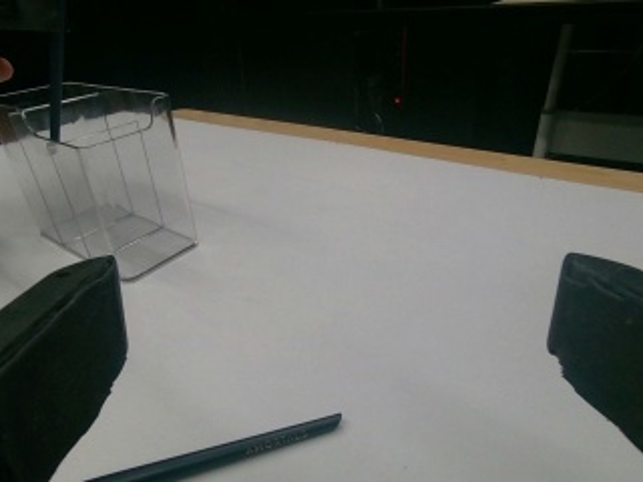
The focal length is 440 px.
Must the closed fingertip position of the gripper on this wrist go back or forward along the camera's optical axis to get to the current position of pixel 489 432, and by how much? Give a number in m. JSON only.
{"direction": "forward", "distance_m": 0.057}

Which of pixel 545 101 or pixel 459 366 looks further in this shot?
pixel 545 101

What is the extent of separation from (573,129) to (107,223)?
1.707m

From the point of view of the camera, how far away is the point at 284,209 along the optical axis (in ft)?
1.129

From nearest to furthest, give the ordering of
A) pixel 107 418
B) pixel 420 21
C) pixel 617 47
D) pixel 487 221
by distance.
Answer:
pixel 107 418 < pixel 487 221 < pixel 420 21 < pixel 617 47

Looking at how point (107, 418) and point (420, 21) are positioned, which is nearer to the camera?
point (107, 418)

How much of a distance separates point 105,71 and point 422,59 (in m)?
1.307

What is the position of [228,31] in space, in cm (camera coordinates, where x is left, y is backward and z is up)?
(32.8, -150.7, 73.5)

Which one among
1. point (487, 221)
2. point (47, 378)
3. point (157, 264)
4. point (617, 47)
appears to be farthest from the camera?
point (617, 47)

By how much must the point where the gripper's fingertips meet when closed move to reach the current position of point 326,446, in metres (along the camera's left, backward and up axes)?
(0.001, -0.053, -0.072)

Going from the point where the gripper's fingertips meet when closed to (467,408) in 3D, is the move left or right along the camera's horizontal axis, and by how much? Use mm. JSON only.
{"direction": "right", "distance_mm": 56}

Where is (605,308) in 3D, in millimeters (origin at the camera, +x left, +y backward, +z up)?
(-46, -74, -11)

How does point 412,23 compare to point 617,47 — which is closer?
point 412,23

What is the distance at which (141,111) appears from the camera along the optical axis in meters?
0.269

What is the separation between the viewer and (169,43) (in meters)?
1.297

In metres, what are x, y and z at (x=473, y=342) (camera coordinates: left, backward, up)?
(-0.072, -0.212, -0.048)

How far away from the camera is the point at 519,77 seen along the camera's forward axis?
1.525 meters

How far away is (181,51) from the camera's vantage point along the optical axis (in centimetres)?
134.6

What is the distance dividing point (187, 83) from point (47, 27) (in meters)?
1.256

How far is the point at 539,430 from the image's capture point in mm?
170

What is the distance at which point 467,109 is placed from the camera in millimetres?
1651

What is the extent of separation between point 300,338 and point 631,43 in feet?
5.587

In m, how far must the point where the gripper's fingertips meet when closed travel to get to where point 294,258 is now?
0.171

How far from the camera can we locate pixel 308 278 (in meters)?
0.263

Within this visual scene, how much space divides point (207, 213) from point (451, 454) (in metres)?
0.248

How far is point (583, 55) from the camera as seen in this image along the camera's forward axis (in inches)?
57.50

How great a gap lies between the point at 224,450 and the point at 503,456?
0.102 m
